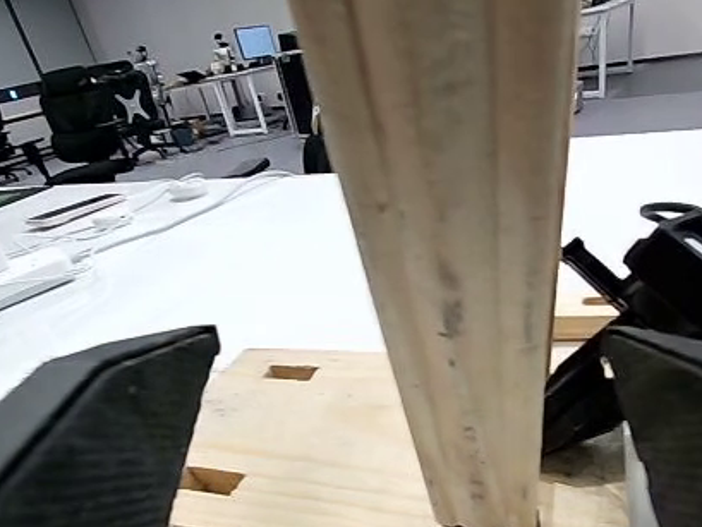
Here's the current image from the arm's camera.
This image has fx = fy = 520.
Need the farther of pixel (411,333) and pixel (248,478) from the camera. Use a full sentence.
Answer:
Of the two, pixel (411,333) and pixel (248,478), the farther is pixel (248,478).
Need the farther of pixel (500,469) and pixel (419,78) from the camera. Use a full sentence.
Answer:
Of the two, pixel (500,469) and pixel (419,78), the farther is pixel (500,469).
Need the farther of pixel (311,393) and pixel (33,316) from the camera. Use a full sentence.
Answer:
Of the two, pixel (311,393) and pixel (33,316), the farther is pixel (33,316).
